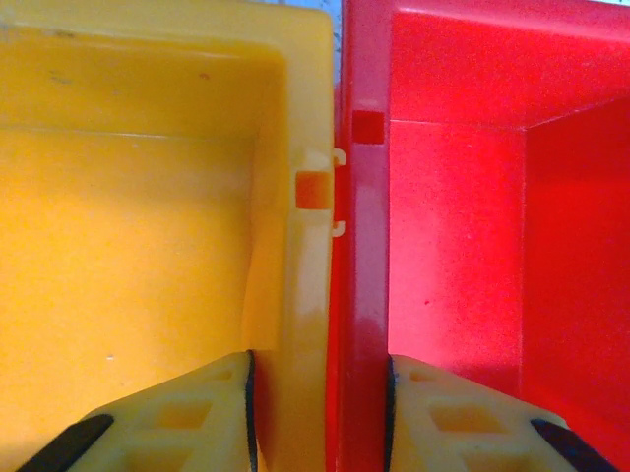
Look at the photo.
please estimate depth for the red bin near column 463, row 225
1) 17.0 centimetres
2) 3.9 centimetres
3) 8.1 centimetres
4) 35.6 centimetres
1
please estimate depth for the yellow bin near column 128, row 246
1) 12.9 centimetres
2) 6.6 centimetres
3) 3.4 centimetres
1
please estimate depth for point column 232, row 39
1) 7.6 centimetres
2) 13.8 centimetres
1
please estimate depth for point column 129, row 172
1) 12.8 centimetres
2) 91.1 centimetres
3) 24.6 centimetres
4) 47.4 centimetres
1
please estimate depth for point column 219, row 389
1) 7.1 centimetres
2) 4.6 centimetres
1
